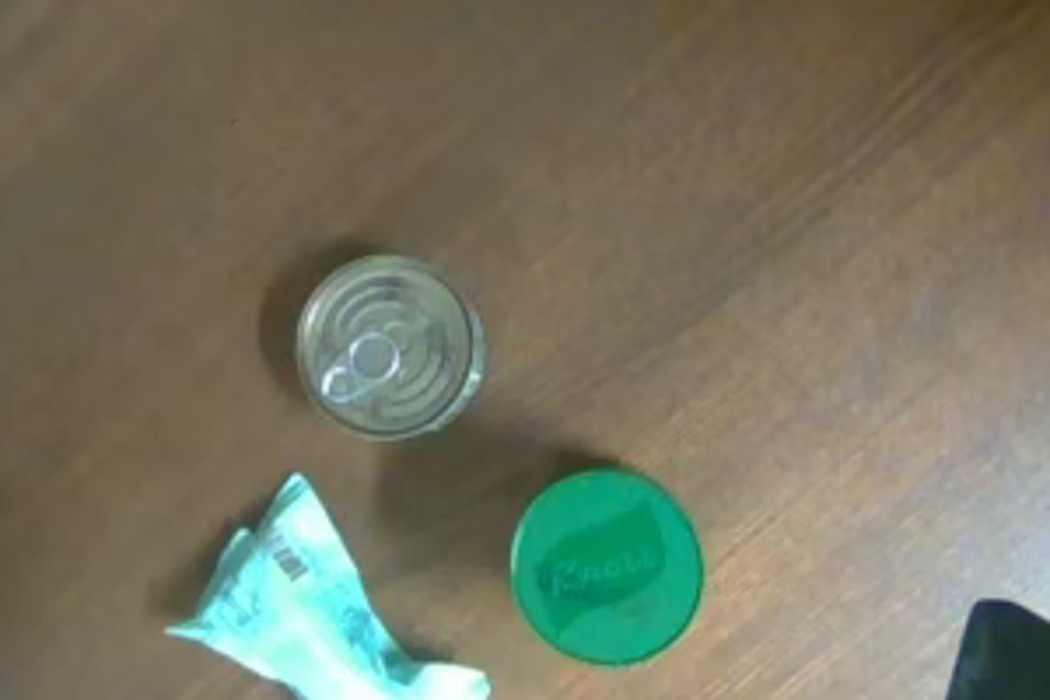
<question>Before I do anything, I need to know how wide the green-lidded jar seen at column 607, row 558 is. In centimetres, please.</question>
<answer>6.3 centimetres</answer>
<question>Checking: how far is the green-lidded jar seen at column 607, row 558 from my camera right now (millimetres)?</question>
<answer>388 millimetres</answer>
